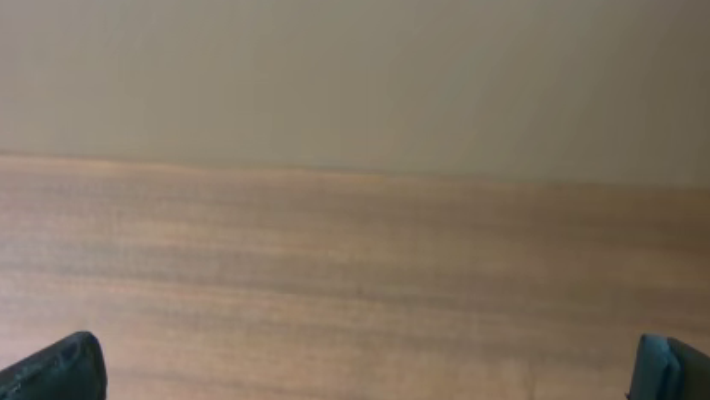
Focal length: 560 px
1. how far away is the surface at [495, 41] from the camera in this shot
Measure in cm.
The surface at [495, 41] sits about 55.2 cm away.
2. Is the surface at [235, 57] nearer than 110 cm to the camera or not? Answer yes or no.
Yes
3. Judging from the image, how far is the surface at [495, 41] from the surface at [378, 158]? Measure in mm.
The distance is about 180 mm.
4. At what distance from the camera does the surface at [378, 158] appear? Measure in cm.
It's roughly 63.0 cm from the lens.
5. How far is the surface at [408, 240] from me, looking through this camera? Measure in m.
The surface at [408, 240] sits about 0.516 m away.
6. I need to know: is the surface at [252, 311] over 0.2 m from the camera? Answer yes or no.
Yes
